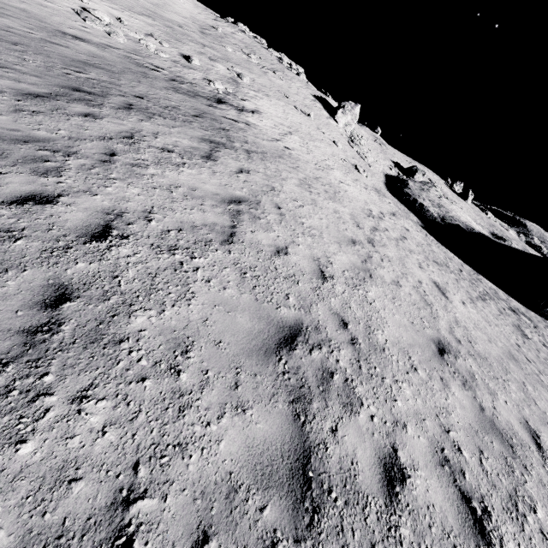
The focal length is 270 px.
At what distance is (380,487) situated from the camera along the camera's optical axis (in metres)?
2.84

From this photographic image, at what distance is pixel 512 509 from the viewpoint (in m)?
3.41

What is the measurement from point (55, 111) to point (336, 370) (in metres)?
8.07

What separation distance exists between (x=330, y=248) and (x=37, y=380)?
640 cm

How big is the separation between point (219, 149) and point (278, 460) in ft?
30.1

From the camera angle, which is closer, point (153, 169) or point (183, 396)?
point (183, 396)

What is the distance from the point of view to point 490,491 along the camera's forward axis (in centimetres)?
347

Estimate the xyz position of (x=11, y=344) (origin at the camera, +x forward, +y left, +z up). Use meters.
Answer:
(2.42, 2.32, -0.62)

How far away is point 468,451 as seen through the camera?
386 centimetres

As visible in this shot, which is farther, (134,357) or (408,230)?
(408,230)

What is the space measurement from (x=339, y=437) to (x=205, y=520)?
64.1 inches

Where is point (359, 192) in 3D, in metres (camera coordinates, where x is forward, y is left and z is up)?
(18.56, -5.77, 5.54)

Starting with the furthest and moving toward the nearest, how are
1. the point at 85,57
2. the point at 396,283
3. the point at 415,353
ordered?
the point at 85,57, the point at 396,283, the point at 415,353

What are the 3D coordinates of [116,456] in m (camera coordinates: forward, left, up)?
(2.12, 1.22, -1.41)

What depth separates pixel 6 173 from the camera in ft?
13.5

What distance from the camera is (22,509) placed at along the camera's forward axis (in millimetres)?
1724

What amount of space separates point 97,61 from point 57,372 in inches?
552

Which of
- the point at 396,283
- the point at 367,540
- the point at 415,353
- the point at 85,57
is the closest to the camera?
the point at 367,540

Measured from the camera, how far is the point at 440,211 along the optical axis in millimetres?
28938

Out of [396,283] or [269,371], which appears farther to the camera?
[396,283]

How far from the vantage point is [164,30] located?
21.9 m

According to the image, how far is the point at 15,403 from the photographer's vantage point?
212 cm

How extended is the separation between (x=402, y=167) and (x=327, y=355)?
47.8 m
